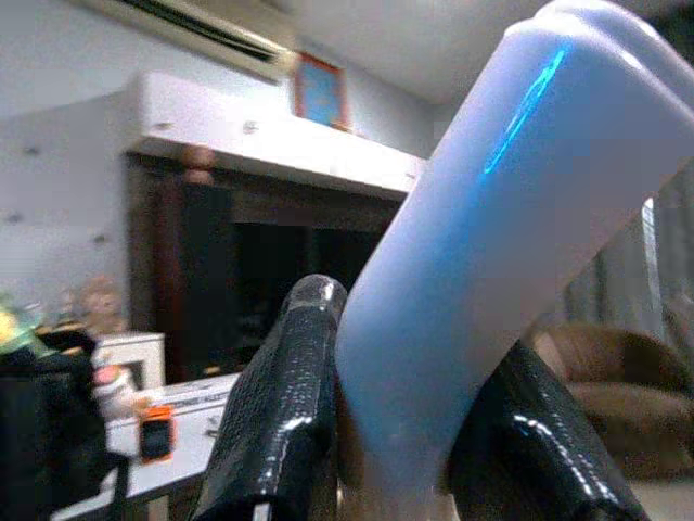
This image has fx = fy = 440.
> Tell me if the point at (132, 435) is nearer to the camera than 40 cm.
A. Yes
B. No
B
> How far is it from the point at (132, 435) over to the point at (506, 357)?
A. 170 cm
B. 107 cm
B
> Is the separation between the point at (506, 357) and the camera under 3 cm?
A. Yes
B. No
B
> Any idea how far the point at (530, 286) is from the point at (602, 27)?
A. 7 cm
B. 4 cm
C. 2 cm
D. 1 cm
B
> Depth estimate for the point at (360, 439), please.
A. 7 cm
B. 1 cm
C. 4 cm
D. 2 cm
A
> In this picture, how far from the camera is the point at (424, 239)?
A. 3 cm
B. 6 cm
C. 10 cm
B
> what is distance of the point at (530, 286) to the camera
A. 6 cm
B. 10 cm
A
